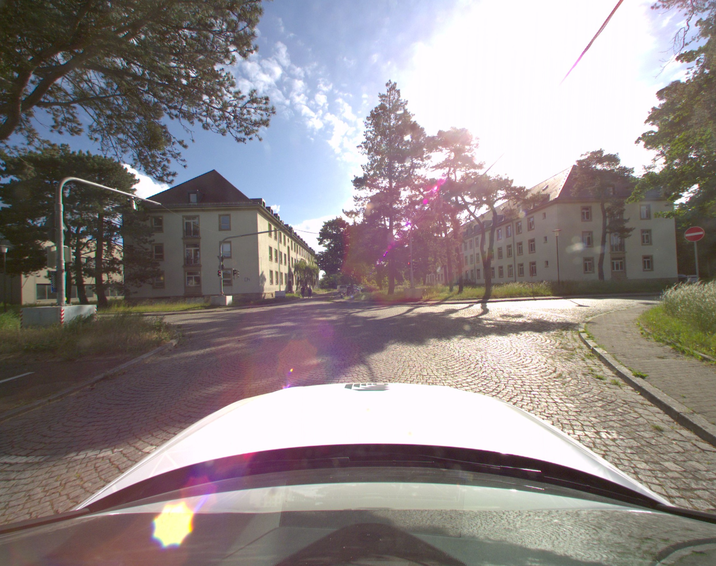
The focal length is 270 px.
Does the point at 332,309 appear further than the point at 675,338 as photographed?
Yes

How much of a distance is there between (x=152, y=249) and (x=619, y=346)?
42.8 m

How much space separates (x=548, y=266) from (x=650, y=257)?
13.3 metres

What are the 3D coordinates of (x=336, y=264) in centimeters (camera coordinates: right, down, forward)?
(-427, -276, 4295)

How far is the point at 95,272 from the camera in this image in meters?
24.7

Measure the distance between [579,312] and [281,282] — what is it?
4007cm

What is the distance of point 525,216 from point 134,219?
2130 inches

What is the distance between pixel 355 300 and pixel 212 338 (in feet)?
62.4

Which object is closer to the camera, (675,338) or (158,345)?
(675,338)

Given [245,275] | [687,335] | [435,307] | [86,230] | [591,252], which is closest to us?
[687,335]

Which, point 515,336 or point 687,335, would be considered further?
point 515,336

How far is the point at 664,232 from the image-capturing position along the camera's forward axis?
121ft

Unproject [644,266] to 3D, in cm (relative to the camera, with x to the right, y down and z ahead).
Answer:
(3842, -204, 3661)

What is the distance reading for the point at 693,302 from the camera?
6108 mm

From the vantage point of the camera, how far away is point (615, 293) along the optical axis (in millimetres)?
22386

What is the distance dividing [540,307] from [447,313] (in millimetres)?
5478

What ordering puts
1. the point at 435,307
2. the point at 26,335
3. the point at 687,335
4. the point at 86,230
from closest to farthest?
the point at 687,335
the point at 26,335
the point at 435,307
the point at 86,230

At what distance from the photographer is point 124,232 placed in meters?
26.8

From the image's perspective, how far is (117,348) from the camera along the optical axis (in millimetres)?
6463

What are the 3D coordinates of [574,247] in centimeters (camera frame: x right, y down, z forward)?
(2857, -452, 3618)

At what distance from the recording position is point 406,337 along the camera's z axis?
7666 mm

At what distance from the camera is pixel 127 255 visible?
3351cm

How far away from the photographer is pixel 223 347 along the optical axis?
7.12m
